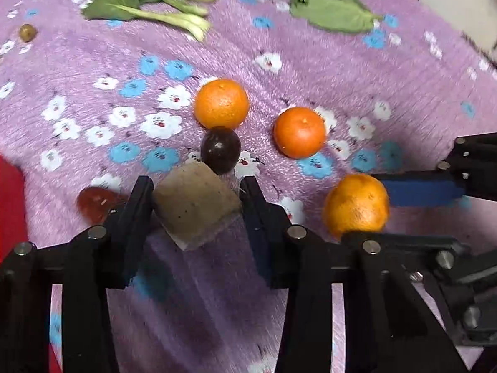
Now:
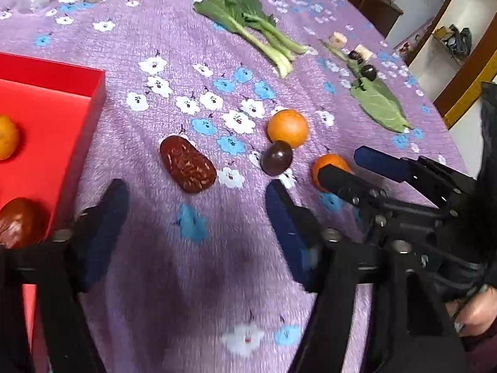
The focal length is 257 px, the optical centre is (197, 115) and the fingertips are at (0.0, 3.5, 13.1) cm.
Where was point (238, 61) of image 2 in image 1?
[138, 51]
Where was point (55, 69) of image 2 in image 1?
out of view
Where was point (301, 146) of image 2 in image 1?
[250, 115]
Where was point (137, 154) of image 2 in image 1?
[67, 221]
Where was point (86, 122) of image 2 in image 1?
[0, 211]
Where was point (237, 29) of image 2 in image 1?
[131, 14]
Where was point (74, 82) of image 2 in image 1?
out of view
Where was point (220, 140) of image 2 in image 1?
[146, 159]
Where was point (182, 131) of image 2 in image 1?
[103, 170]
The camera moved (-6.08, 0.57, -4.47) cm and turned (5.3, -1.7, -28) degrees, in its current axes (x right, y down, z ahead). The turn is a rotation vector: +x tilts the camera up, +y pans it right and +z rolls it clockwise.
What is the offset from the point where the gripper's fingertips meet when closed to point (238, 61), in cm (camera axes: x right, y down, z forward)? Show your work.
Same point in image 1: (138, 51)
Lens distortion: small
Corrected for the turn = (138, 51) rotated by (-5.3, 1.7, 28) degrees = (177, 57)
Shift in x = 177 - 238 = -61 px
Pixels from centre = 177 - 197 = -20 px
Depth = (focal length * move right - pixels from centre * move ahead) / shift = (257 * (-6.08) - (-20) * (-4.47)) / (-61) = (-1562.56 - 89.4) / (-61) = -1651.96 / (-61) = 27.1 cm
Right of the camera ≈ 4.5 cm
Down from the camera ≈ -5.9 cm
Offset = (right, down, depth) - fingertips = (4.5, -5.9, 27.1) - (0.0, 3.5, 13.1) = (4.5, -9.4, 14.0) cm
Would the fingertips close on that exact spot? no
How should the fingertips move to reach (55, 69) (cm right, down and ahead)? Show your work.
Same point in image 1: out of view, so can't triangulate
Depth by eye ≈ 18.1 cm
Right of the camera ≈ -11.4 cm
Down from the camera ≈ -3.7 cm
Offset = (right, down, depth) - fingertips = (-11.4, -3.7, 18.1) - (0.0, 3.5, 13.1) = (-11.4, -7.2, 5.0) cm
Would the fingertips close on that exact spot? no
